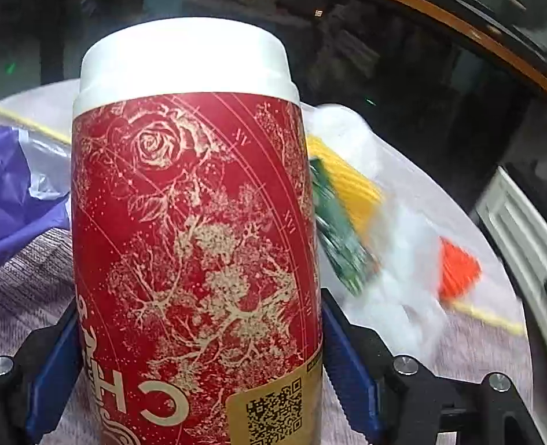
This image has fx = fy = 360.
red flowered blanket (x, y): no red flowered blanket in view
straight-line distance the surface at (x=223, y=232) to the surface at (x=158, y=145): 2.5 centimetres
the surface at (x=13, y=408) distance from the red canister at pixel (x=197, y=280): 5.4 centimetres
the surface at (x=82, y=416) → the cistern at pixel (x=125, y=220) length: can't see any cistern
